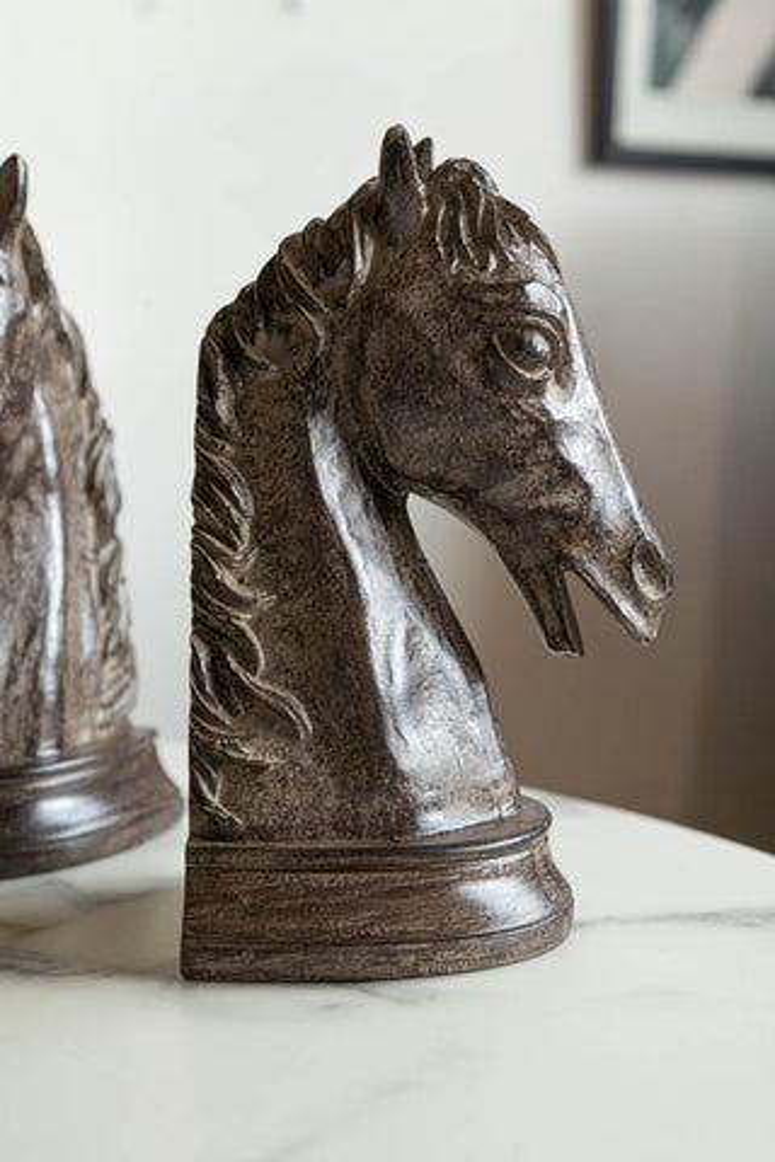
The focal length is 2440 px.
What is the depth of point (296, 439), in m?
0.705
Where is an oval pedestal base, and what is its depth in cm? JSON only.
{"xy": [376, 906], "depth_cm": 69.2}
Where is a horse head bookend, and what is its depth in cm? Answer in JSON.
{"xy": [357, 601], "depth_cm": 70.6}
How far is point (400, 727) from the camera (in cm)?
70.4
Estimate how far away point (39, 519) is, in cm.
81.9
